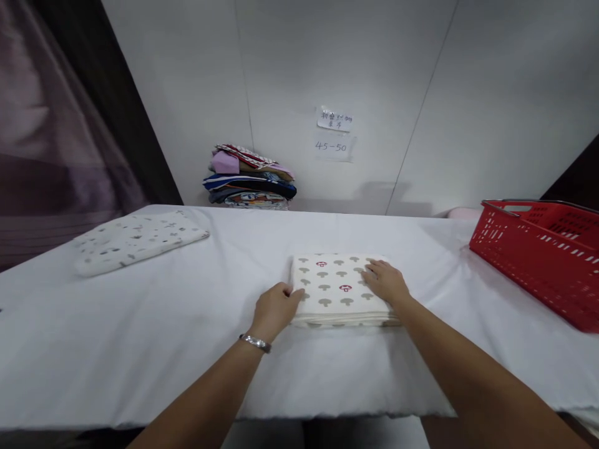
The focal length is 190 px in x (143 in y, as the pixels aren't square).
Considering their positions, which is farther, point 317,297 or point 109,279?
point 109,279

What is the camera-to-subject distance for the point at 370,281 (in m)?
0.45

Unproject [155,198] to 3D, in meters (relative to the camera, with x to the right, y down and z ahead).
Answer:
(-1.045, -0.252, 1.614)

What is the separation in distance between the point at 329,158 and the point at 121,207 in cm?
142.7

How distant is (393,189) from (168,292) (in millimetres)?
1520

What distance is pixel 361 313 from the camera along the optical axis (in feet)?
1.28

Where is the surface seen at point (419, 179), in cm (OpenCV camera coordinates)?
(92.6, -45.8, 137.0)

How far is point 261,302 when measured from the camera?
369mm

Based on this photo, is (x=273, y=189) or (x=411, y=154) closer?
(x=273, y=189)

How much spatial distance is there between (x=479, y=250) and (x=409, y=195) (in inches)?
39.13

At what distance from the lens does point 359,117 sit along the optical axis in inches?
44.54

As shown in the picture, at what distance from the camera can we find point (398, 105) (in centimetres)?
107.3

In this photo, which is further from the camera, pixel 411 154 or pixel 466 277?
pixel 411 154

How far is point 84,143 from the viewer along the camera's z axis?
1.22m

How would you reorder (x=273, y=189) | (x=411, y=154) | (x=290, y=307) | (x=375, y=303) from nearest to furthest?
(x=290, y=307), (x=375, y=303), (x=273, y=189), (x=411, y=154)

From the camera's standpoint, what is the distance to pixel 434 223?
2.855 feet

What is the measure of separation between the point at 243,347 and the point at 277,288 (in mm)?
124

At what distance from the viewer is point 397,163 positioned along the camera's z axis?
4.304ft

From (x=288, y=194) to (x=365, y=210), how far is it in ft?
2.44

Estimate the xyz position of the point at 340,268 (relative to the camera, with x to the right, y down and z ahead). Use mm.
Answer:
(113, 158, 516)

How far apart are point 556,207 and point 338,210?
1131 mm

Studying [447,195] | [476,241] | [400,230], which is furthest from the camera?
[447,195]

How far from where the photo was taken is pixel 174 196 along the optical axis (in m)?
1.50
